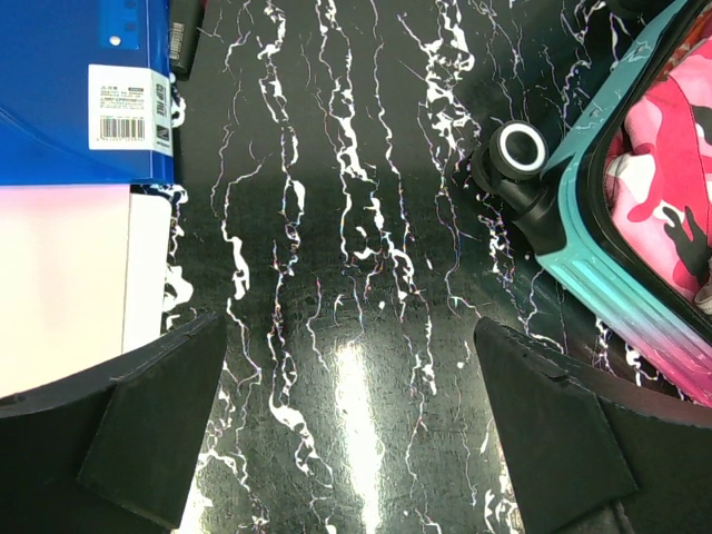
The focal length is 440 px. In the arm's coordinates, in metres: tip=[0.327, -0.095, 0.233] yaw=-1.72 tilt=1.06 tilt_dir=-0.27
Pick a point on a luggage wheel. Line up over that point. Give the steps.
Luggage wheel: at (518, 147)
Spot straight below the gripper: (296, 340)
Gap right in the picture ≈ 0.186 m
Gap up in the picture ≈ 0.171 m
Picture right, in the arm's axes = (cos(yaw), sin(yaw)) = (cos(-1.72), sin(-1.72)) = (-0.149, -0.989)
Picture up, in the arm's axes = (-sin(yaw), cos(yaw)) = (0.989, -0.149)
Move = gap right × picture right + gap up × picture up = 0.186 × (-0.149, -0.989) + 0.171 × (0.989, -0.149) = (0.141, -0.209) m
Goal = tip + move = (0.327, -0.095) + (0.141, -0.209) = (0.468, -0.304) m
Length of the move = √(0.141² + (-0.209)²) = 0.252 m
Lined up to begin with (within 0.02 m)? 0.252 ≥ 0.02, so no
